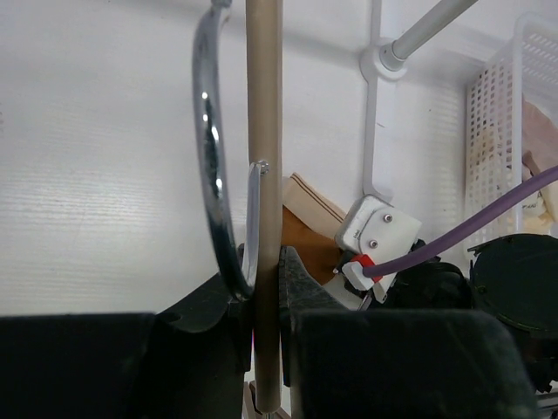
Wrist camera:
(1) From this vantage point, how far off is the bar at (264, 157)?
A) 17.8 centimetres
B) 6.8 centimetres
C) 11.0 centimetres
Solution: C)
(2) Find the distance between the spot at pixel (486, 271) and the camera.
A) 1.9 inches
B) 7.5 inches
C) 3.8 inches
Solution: B)
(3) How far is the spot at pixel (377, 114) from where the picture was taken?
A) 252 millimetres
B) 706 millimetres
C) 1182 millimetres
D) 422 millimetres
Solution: D)
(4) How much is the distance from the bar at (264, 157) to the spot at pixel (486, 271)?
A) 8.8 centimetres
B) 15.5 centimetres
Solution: B)
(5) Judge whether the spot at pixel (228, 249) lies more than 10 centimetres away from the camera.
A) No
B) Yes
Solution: A)
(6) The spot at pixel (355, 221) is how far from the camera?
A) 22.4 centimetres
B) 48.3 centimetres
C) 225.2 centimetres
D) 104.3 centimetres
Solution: A)
